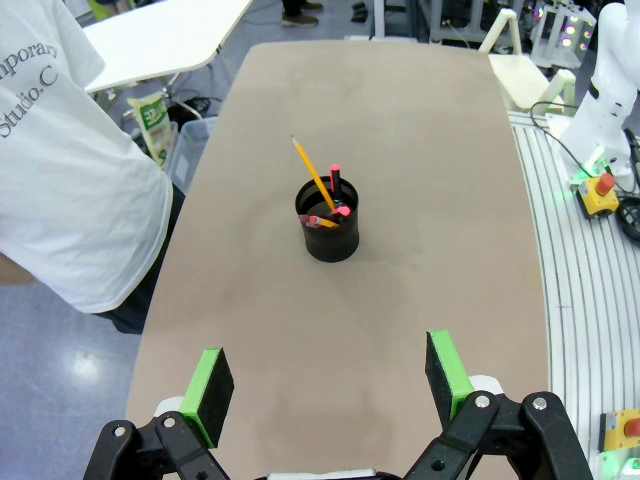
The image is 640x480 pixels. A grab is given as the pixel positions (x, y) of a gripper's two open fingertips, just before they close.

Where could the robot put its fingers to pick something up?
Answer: [[291, 231], [342, 195]]

